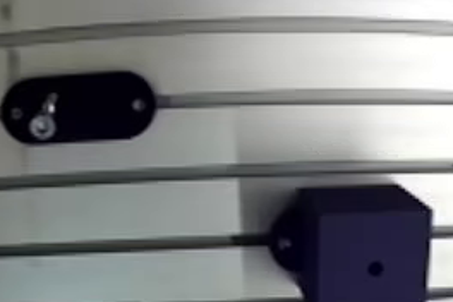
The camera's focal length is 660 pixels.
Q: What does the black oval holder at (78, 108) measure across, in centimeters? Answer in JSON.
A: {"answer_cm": 4.5}
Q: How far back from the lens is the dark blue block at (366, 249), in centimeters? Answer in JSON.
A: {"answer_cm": 39.6}
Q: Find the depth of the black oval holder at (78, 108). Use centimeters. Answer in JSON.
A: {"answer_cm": 42.5}
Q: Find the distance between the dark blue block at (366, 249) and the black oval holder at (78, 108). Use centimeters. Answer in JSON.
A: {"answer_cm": 20.6}
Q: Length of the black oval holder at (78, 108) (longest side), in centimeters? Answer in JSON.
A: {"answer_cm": 10.5}
